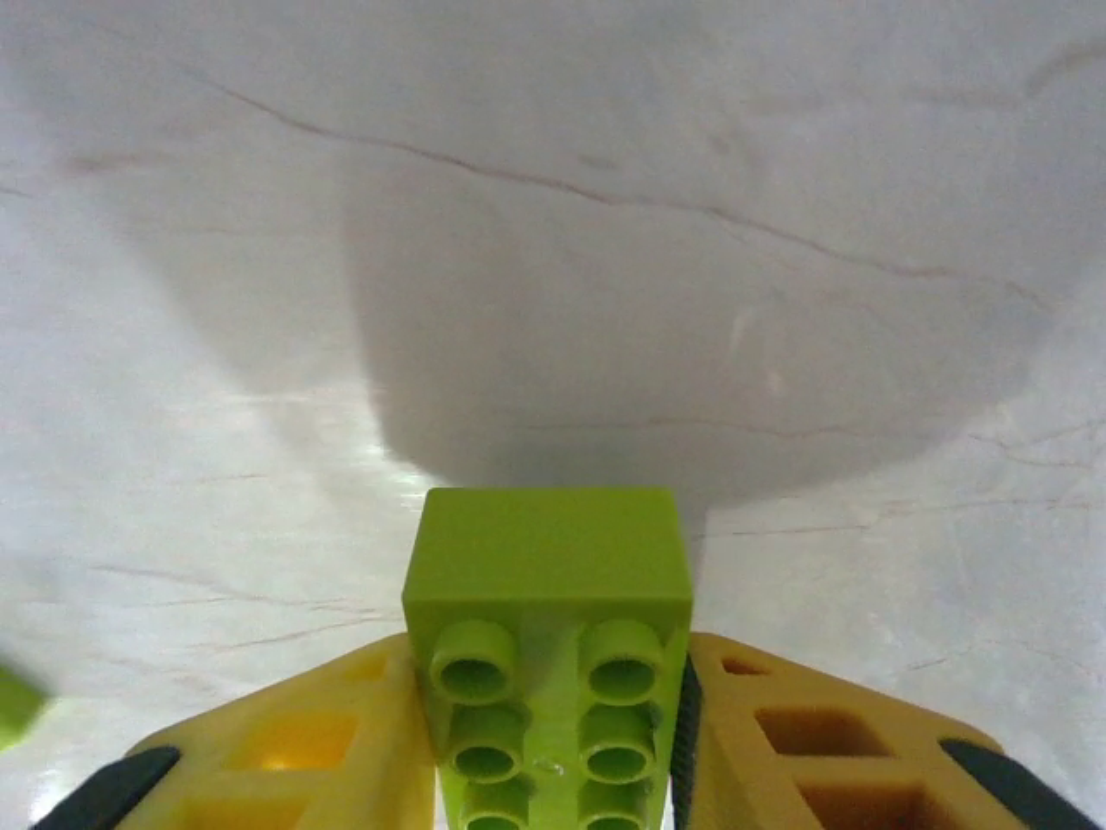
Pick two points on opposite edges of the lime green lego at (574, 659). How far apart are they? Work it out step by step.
True size ≈ 3.1 cm
Endpoints: (415, 659), (683, 659)
Size in pixels = 683 - 415 = 268 px
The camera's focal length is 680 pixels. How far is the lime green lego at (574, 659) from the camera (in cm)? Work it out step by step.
Depth = focal length * true size / size in pixels = 680 * 3.1 / 268 = 7.9 cm
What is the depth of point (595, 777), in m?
0.082
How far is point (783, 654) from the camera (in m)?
0.126
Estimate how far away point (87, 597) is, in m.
0.122
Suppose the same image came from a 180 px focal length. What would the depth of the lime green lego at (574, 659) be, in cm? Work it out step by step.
Depth = focal length * true size / size in pixels = 180 * 3.1 / 268 = 2.1 cm
